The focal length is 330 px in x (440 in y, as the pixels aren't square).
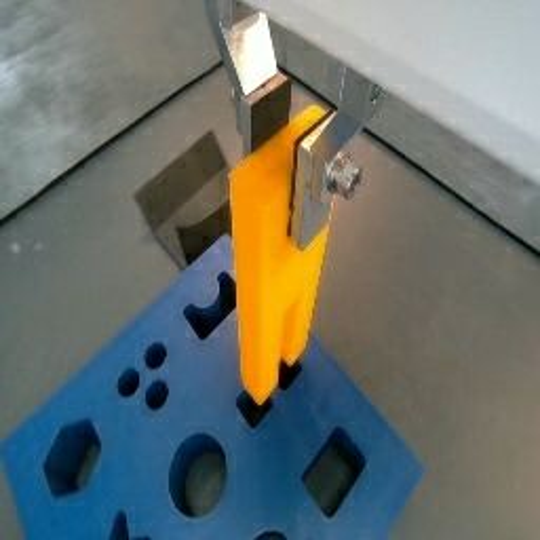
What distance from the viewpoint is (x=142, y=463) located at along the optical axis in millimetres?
244

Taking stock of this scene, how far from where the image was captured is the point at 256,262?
0.138 m

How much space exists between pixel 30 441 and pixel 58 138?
1.026 ft

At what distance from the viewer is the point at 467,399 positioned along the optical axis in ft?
0.997

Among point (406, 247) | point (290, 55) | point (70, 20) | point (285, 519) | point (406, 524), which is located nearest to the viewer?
point (285, 519)

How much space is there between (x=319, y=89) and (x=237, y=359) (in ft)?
1.172

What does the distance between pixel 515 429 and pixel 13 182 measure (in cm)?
59.1

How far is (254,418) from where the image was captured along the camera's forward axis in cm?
29.0

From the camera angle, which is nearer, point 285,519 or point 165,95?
point 285,519

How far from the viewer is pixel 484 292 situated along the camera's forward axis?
350mm

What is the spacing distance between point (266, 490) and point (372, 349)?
0.505ft

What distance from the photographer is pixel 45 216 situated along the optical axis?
0.421 m

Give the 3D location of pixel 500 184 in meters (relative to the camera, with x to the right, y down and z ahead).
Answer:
(0.276, -0.077, 0.380)

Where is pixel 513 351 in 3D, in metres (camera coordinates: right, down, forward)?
(0.246, 0.058, 0.322)

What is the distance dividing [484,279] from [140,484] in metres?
0.368

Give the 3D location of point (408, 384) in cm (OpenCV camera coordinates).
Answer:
(13.7, 8.0, 31.2)

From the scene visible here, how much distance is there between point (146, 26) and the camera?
479 millimetres

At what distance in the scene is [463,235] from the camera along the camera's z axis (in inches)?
15.09

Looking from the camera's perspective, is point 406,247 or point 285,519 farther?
point 406,247

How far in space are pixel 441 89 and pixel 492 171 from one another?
15.84 inches

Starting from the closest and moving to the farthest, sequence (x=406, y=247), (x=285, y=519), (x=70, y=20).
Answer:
(x=285, y=519)
(x=406, y=247)
(x=70, y=20)

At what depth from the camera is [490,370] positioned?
31.5 cm

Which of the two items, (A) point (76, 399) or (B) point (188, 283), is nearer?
(A) point (76, 399)
